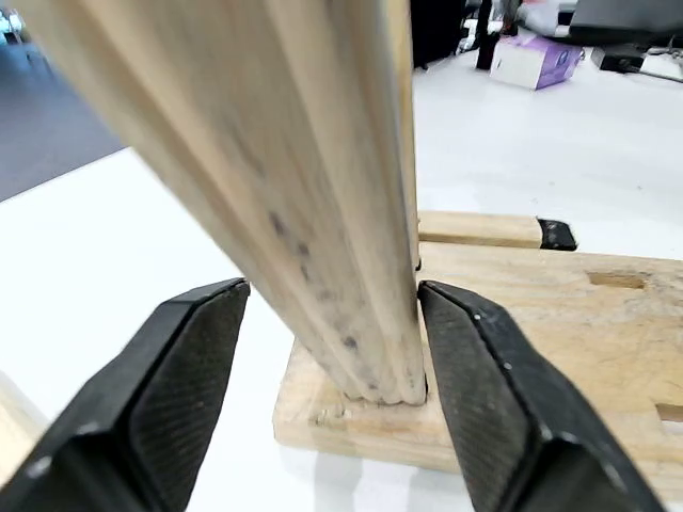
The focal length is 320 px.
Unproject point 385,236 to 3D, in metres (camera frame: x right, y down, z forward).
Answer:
(0.010, -0.008, 0.070)

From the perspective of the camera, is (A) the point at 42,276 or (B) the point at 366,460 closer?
(B) the point at 366,460

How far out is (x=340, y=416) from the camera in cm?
14.4

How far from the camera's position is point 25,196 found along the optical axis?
13.86 inches

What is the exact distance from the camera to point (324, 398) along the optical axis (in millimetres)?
150

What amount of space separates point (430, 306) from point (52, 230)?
0.375 metres

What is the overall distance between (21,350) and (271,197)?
256 mm

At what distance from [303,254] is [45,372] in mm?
226

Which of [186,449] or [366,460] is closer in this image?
[186,449]

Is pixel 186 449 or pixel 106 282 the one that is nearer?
pixel 186 449

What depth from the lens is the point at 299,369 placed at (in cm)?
16.3

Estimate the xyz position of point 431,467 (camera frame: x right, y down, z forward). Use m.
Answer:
(0.040, 0.086, 0.143)

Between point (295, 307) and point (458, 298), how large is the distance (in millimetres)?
41

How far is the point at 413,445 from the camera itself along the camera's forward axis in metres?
0.136

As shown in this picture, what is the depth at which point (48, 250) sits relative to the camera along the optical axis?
28.6 cm

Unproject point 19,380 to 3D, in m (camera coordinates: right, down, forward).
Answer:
(-0.196, 0.066, 0.195)

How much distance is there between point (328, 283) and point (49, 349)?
23.7 cm

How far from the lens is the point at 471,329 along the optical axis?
2.63 inches

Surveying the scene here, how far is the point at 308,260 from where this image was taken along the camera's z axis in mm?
72

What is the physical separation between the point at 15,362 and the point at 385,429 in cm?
23.7

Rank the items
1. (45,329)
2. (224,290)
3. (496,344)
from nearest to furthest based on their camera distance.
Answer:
(496,344), (224,290), (45,329)

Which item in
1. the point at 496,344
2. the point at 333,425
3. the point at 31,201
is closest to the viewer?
the point at 496,344

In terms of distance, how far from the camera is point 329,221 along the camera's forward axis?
2.59 inches
